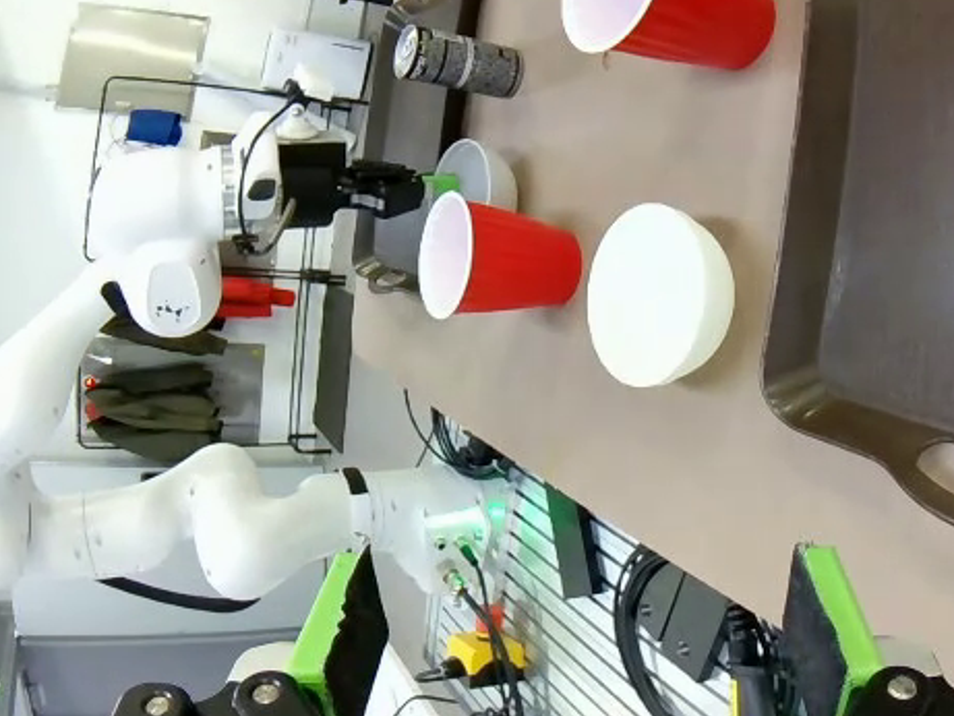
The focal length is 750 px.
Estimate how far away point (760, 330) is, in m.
0.435
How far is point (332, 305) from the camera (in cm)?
424.9
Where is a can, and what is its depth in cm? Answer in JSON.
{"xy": [441, 58], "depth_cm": 63.8}
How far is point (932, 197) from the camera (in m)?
0.334
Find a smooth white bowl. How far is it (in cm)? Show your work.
Position in the image: (663, 276)
Opposite edges: (661, 205), (661, 383)
Apparent size = 383 − 205 = 178 px
Physical size ≈ 10.5 cm
Depth = focal length × physical size / apparent size = 750 × 10.5 / 178 = 44.2 cm
